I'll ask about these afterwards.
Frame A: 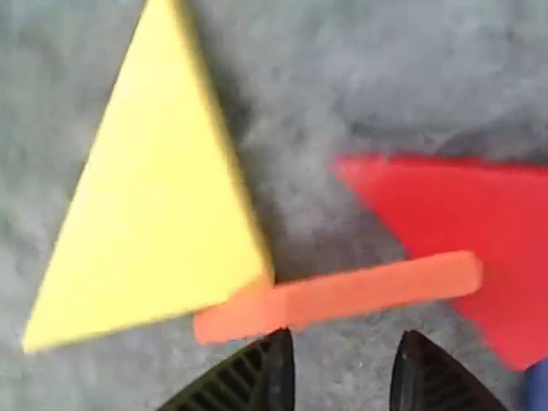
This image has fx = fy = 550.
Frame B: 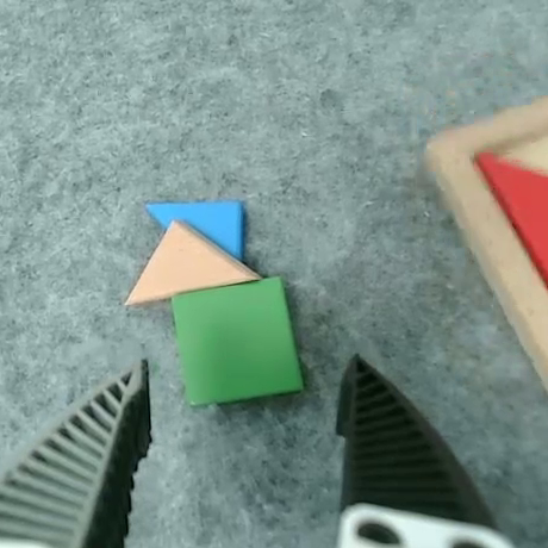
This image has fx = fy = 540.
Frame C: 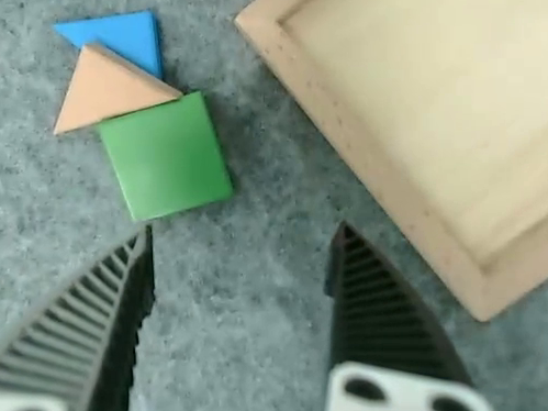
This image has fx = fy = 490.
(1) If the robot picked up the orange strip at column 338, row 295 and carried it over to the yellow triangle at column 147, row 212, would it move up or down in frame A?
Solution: up
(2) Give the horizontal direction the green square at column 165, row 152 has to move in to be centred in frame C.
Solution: right
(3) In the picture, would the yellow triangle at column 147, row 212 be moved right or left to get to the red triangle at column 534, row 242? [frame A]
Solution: right
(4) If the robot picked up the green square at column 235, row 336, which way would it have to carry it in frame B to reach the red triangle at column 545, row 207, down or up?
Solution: up
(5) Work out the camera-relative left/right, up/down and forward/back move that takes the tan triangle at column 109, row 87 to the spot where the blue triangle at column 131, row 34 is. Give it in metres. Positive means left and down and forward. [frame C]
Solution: [-0.005, -0.017, 0.007]
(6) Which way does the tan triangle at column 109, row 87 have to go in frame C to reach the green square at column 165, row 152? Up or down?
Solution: down
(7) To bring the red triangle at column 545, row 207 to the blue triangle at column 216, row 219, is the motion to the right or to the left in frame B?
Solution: left
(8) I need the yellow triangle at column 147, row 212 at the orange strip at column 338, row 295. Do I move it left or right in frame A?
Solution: right
